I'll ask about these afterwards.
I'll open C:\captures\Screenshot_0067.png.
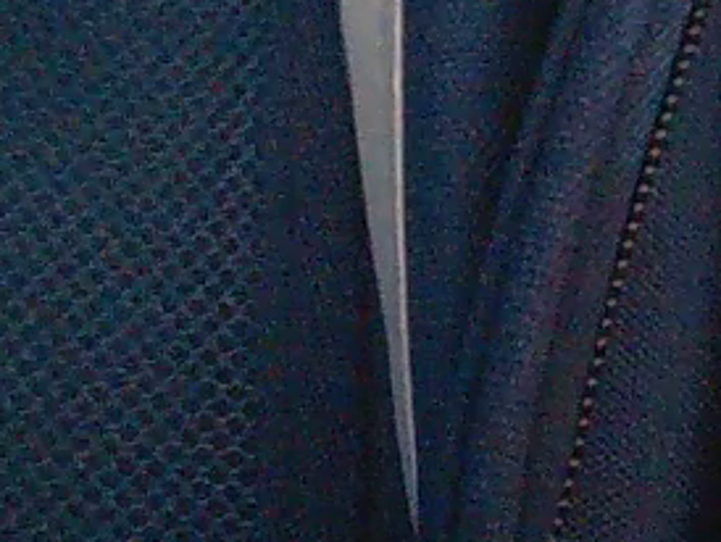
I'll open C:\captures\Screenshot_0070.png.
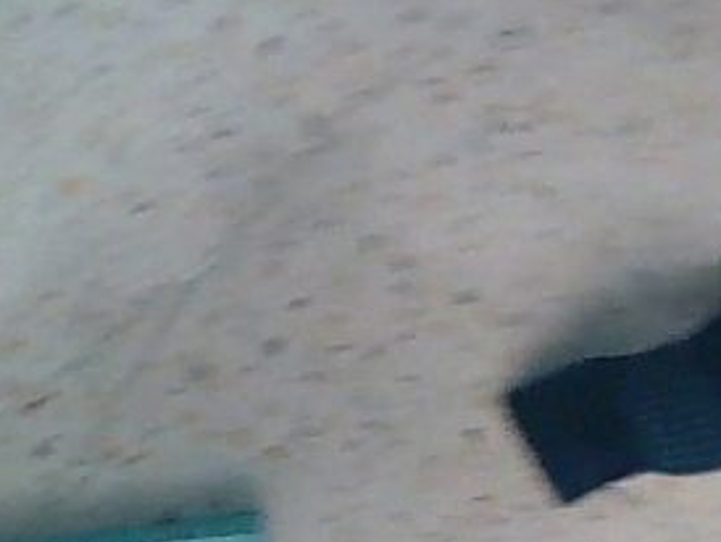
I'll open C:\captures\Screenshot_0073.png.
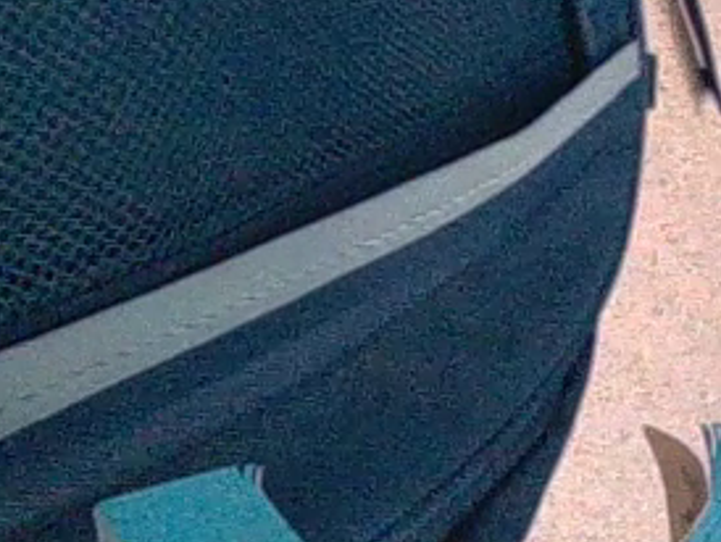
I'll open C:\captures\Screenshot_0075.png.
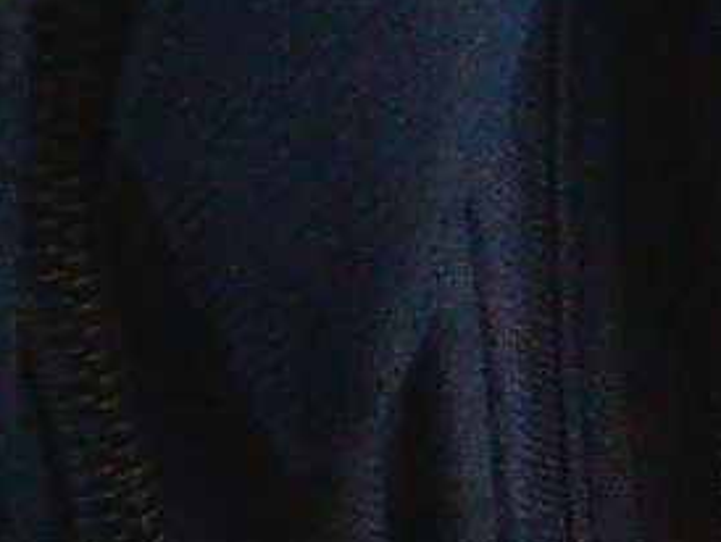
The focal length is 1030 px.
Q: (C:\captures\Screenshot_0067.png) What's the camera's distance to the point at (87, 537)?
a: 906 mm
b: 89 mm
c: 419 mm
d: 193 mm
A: b
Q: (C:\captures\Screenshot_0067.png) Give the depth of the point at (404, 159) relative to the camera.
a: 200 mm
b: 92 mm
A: b
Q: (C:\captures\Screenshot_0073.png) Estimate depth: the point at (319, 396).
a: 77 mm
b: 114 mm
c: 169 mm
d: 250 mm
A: c
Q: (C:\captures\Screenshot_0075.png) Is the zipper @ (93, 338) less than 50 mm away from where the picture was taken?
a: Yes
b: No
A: b
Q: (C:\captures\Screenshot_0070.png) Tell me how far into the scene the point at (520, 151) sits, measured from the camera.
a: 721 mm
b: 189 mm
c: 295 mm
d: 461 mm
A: b
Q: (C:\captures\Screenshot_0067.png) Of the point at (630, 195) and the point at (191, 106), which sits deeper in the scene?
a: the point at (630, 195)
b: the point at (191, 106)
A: b
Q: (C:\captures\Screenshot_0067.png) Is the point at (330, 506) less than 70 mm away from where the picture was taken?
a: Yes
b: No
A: b
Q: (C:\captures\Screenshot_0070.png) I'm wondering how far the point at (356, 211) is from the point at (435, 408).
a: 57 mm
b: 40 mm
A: b
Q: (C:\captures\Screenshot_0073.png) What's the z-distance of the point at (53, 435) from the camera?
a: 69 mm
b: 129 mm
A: b
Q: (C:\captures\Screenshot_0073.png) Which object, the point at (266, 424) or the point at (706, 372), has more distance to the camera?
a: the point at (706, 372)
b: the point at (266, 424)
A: a
